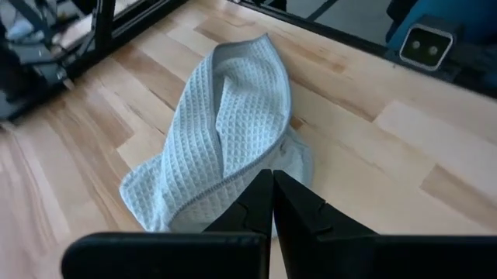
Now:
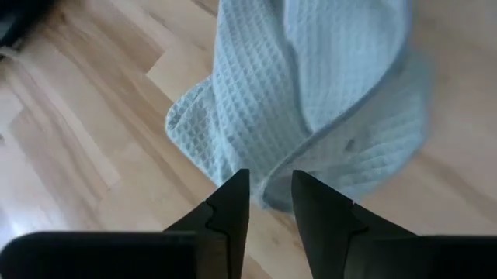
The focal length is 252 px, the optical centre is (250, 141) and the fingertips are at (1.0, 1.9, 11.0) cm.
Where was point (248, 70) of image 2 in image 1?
[186, 148]
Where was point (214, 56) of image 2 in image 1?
[166, 138]
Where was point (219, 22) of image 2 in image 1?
[175, 115]
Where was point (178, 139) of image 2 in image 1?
[128, 197]
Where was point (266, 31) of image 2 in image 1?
[205, 124]
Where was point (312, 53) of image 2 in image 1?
[231, 139]
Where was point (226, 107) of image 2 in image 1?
[166, 172]
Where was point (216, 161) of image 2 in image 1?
[154, 217]
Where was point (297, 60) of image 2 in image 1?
[221, 143]
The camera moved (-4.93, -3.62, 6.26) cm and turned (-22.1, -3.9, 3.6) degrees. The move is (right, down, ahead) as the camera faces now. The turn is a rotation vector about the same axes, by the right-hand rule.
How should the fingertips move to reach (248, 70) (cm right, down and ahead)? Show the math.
Same point in image 1: (186, 148)
Lens distortion: small
Without the rotation = (186, 148) rotated by (22.1, 3.9, -3.6) degrees = (198, 51)
Parallax in x = 198 - 248 = -50 px
Pixels from centre = 198 - 250 = -52 px
Depth = (focal length · move right - pixels from centre · move ahead) / parallax = (252 · (-4.93) - (-52) · 6.26) / (-50) = (-1242.36 - (-325.52)) / (-50) = -916.84 / (-50) = 18.3 cm
Right of the camera = (x - centre x) · depth / focal length = (248 - 250) · 18.3 / 252 = -0.1 cm
Down from the camera = (y - centre y) · depth / focal length = (70 - 141) · 18.3 / 252 = -5.2 cm
Offset = (right, down, depth) - fingertips = (-0.1, -5.2, 18.3) - (1.0, 1.9, 11.0) = (-1.1, -7.1, 7.3) cm
Between the fingers? no
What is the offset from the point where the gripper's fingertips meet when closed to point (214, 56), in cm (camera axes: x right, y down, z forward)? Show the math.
Same point in image 1: (166, 138)
Lens distortion: small
Without the rotation = (166, 138) rotated by (22.1, 3.9, -3.6) degrees = (176, 42)
Parallax in x = 176 - 214 = -38 px
Pixels from centre = 176 - 250 = -74 px
Depth = (focal length · move right - pixels from centre · move ahead) / parallax = (252 · (-4.93) - (-74) · 6.26) / (-38) = (-1242.36 - (-463.24)) / (-38) = -779.12 / (-38) = 20.5 cm
Right of the camera = (x - centre x) · depth / focal length = (214 - 250) · 20.5 / 252 = -2.9 cm
Down from the camera = (y - centre y) · depth / focal length = (56 - 141) · 20.5 / 252 = -6.9 cm
Offset = (right, down, depth) - fingertips = (-2.9, -6.9, 20.5) - (1.0, 1.9, 11.0) = (-3.9, -8.8, 9.5) cm
Between the fingers? no
